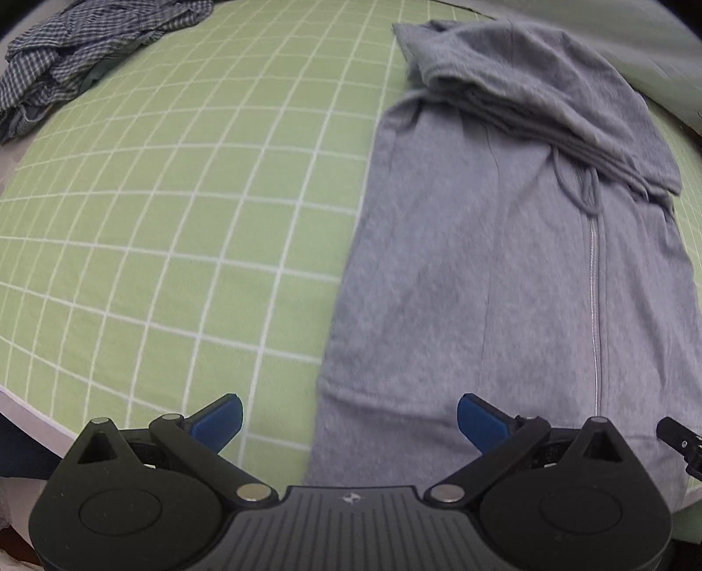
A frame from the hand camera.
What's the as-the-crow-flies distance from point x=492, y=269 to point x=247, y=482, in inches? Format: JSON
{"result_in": 6.8}
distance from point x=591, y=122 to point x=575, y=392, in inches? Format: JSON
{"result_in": 10.1}
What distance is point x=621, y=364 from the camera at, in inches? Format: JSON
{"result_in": 6.9}
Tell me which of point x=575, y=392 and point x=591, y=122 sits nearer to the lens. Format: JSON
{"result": "point x=575, y=392"}
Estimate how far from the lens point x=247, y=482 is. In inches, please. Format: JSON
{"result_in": 2.5}
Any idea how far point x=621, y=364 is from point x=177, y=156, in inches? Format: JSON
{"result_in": 14.5}
